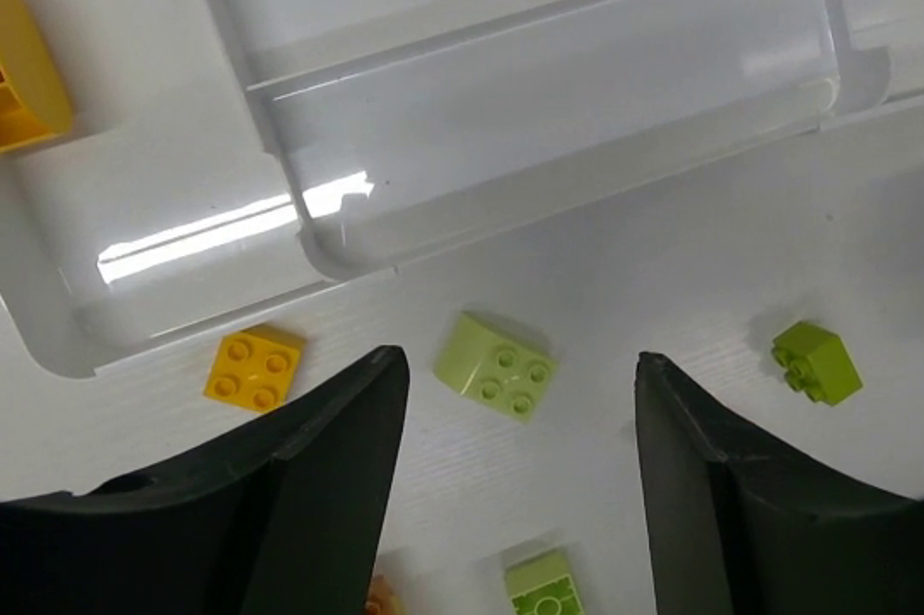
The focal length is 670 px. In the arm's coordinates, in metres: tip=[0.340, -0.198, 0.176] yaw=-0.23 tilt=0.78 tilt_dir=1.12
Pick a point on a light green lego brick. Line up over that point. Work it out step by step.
Light green lego brick: pixel (542, 590)
Where the gripper would land: (451, 281)
Error right in the picture ≈ 0.041 m
Error up in the picture ≈ -0.149 m
Picture right, in the arm's axes = (cos(yaw), sin(yaw)) = (cos(-0.23), sin(-0.23)) = (0.974, -0.228)
Picture up, in the arm's axes = (-sin(yaw), cos(yaw)) = (0.228, 0.974)
Move = error right · picture right + error up · picture up = 0.041 · (0.974, -0.228) + (-0.149) · (0.228, 0.974) = (0.006, -0.154) m
New position = tip + move = (0.340, -0.198) + (0.006, -0.154) = (0.346, -0.352) m
Length of the move = √(0.006² + (-0.154)²) = 0.154 m
Lined up before moving (within 0.02 m)? 0.154 ≥ 0.02, so no
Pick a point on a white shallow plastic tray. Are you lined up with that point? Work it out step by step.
White shallow plastic tray: pixel (427, 62)
Where the gripper would land: (451, 281)
Error right in the picture ≈ -0.010 m
Error up in the picture ≈ 0.095 m
Picture right, in the arm's axes = (cos(yaw), sin(yaw)) = (cos(-0.23), sin(-0.23)) = (0.974, -0.228)
Picture up, in the arm's axes = (-sin(yaw), cos(yaw)) = (0.228, 0.974)
Move = error right · picture right + error up · picture up = -0.010 · (0.974, -0.228) + 0.095 · (0.228, 0.974) = (0.012, 0.095) m
New position = tip + move = (0.340, -0.198) + (0.012, 0.095) = (0.352, -0.103) m
Length of the move = √(0.012² + 0.095²) = 0.096 m
Lined up (within 0.02 m)? 0.096 ≥ 0.02, so no
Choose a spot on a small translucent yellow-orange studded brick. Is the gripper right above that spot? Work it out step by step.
Small translucent yellow-orange studded brick: pixel (257, 361)
Where the gripper would land: (451, 281)
Error right in the picture ≈ -0.082 m
Error up in the picture ≈ -0.031 m
Picture right, in the arm's axes = (cos(yaw), sin(yaw)) = (cos(-0.23), sin(-0.23)) = (0.974, -0.228)
Picture up, in the arm's axes = (-sin(yaw), cos(yaw)) = (0.228, 0.974)
Move = error right · picture right + error up · picture up = -0.082 · (0.974, -0.228) + (-0.031) · (0.228, 0.974) = (-0.087, -0.011) m
New position = tip + move = (0.340, -0.198) + (-0.087, -0.011) = (0.253, -0.209) m
Length of the move = √((-0.087)² + (-0.011)²) = 0.088 m
Lined up (within 0.02 m)? 0.088 ≥ 0.02, so no
